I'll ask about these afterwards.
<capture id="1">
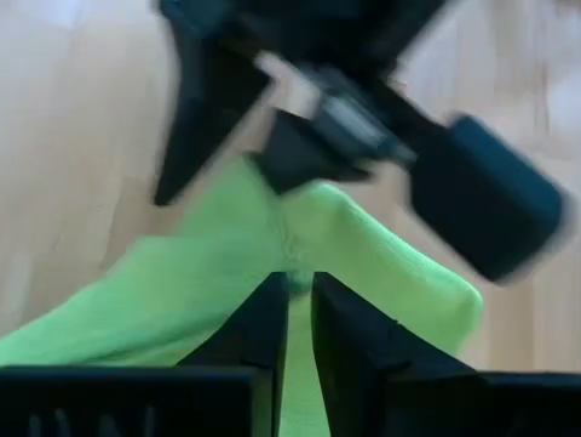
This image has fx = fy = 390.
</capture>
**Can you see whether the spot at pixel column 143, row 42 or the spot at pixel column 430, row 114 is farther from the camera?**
The spot at pixel column 430, row 114

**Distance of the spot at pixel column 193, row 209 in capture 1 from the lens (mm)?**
234 millimeters

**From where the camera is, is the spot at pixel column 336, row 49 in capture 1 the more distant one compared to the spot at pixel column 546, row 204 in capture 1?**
Yes

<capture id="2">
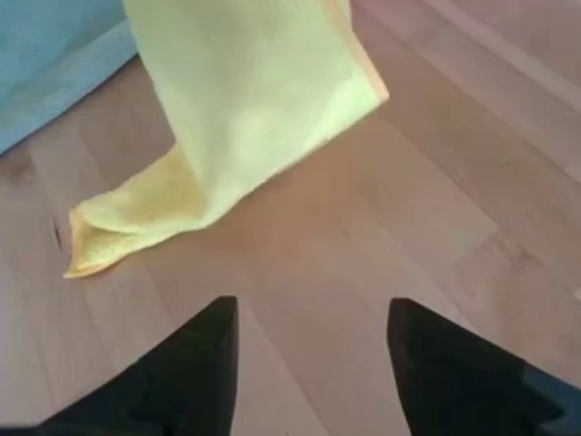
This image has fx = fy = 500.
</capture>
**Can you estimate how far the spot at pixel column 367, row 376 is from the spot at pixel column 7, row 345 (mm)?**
254 millimeters

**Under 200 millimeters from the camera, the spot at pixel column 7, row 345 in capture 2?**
No

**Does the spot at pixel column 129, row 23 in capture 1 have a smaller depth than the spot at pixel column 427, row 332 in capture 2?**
No

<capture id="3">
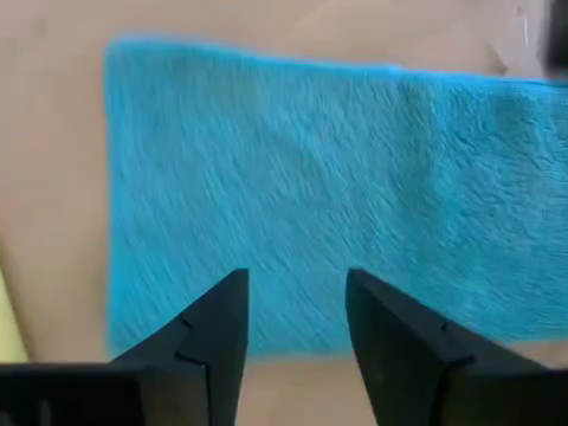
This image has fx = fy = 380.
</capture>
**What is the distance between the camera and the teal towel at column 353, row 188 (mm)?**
202 millimeters

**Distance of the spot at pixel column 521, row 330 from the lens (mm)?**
231 millimeters

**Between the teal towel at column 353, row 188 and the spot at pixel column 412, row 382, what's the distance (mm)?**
144 millimeters

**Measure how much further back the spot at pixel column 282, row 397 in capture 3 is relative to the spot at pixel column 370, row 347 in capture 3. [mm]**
114 millimeters

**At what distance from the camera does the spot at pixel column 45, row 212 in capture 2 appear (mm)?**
391 millimeters

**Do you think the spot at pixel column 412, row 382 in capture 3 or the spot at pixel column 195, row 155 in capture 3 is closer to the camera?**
The spot at pixel column 412, row 382 in capture 3

